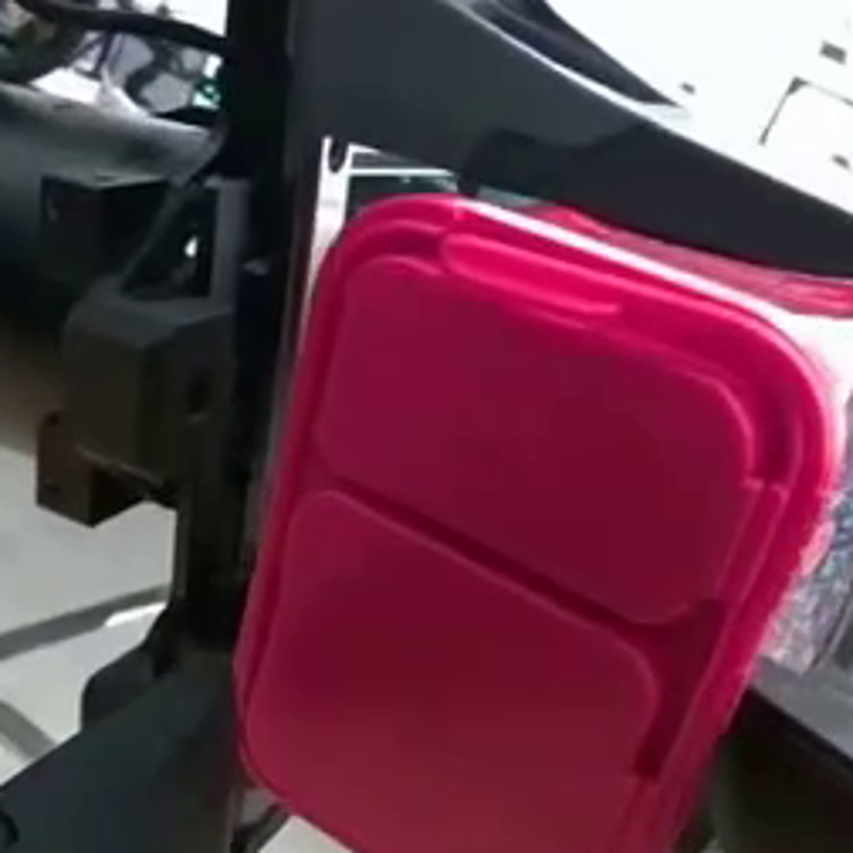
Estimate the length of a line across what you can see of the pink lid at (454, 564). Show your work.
Physical size ≈ 4.5 cm
Endpoints: (267, 518), (763, 640)
Apparent size = √((763 − 267)² + (640 − 518)²) = 511 px
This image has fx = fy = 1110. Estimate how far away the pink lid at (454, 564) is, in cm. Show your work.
Distance from the camera = focal length × physical size ÷ apparent size = 1110 × 4.5 ÷ 511 = 9.8 cm
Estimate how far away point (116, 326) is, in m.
0.138
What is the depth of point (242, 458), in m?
0.153
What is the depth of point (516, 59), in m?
0.113
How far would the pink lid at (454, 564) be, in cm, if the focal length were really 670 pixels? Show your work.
Distance from the camera = focal length × physical size ÷ apparent size = 670 × 4.5 ÷ 511 = 5.9 cm
